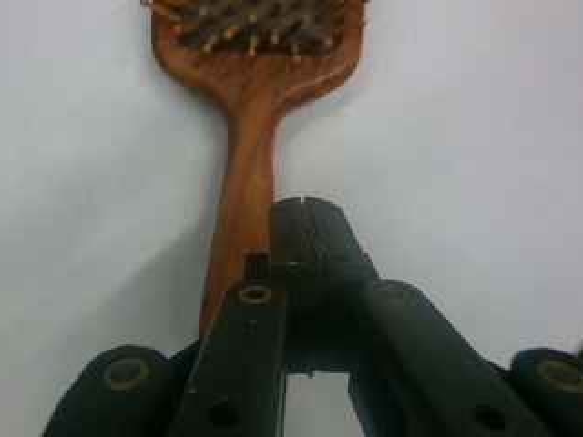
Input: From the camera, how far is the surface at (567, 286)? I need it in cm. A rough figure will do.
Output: 17 cm
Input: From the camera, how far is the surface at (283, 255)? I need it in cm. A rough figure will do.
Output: 8 cm
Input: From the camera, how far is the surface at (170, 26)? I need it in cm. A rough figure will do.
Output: 15 cm
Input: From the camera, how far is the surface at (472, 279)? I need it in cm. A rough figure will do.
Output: 17 cm
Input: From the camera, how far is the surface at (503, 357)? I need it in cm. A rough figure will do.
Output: 16 cm
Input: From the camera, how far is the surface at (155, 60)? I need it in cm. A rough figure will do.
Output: 15 cm
